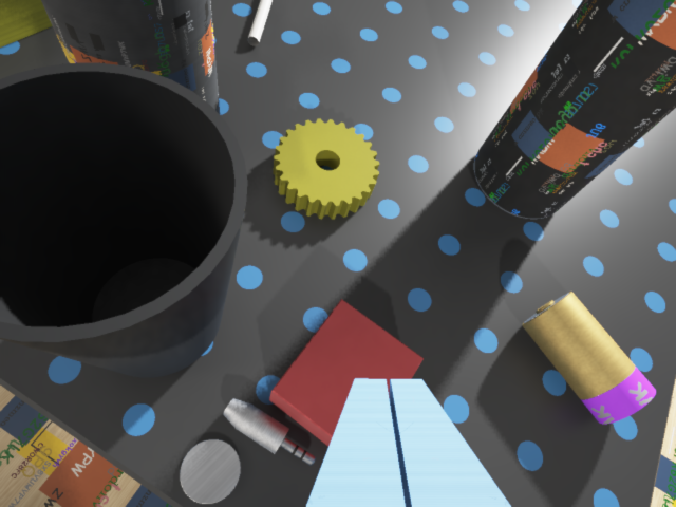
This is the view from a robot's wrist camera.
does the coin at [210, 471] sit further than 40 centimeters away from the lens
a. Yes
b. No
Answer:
b
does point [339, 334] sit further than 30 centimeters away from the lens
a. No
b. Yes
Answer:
a
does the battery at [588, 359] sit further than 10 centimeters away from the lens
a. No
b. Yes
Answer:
b
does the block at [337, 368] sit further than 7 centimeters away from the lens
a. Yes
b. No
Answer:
a
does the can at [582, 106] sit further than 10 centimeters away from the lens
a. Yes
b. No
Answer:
a
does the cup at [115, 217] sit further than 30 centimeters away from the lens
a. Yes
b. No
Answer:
b
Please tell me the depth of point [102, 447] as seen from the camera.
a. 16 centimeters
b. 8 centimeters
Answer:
a
